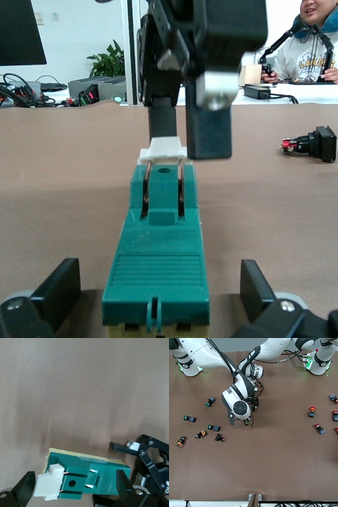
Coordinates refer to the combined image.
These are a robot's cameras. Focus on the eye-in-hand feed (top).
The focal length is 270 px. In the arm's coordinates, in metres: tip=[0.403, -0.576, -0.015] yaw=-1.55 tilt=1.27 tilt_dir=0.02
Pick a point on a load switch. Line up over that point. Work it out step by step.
Load switch: pixel (157, 254)
Going straight down, the gripper lands at: (160, 275)
Error right in the picture ≈ 0.002 m
Error up in the picture ≈ -0.024 m, ignoring height (the point only appears above the landing spot because of the viewpoint)
Picture right, in the arm's axes = (cos(yaw), sin(yaw)) = (cos(-1.55), sin(-1.55)) = (0.021, -1.000)
Picture up, in the arm's axes = (-sin(yaw), cos(yaw)) = (1.000, 0.021)
Move = error right × picture right + error up × picture up = 0.002 × (0.021, -1.000) + (-0.024) × (1.000, 0.021) = (-0.024, -0.003) m
Goal = tip + move = (0.403, -0.576) + (-0.024, -0.003) = (0.379, -0.579) m
Length of the move = √((-0.024)² + (-0.003)²) = 0.024 m
Lined up before moving (within 0.02 m)? 0.024 ≥ 0.02, so no
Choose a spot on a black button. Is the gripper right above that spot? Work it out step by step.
Black button: pixel (316, 143)
Going straight down, the gripper lands at: (160, 275)
Error right in the picture ≈ 0.180 m
Error up in the picture ≈ 0.190 m
Picture right, in the arm's axes = (cos(yaw), sin(yaw)) = (cos(-1.55), sin(-1.55)) = (0.021, -1.000)
Picture up, in the arm's axes = (-sin(yaw), cos(yaw)) = (1.000, 0.021)
Move = error right × picture right + error up × picture up = 0.180 × (0.021, -1.000) + 0.190 × (1.000, 0.021) = (0.194, -0.176) m
Goal = tip + move = (0.403, -0.576) + (0.194, -0.176) = (0.597, -0.752) m
Length of the move = √(0.194² + (-0.176)²) = 0.262 m
Lined up (within 0.02 m)? 0.262 ≥ 0.02, so no
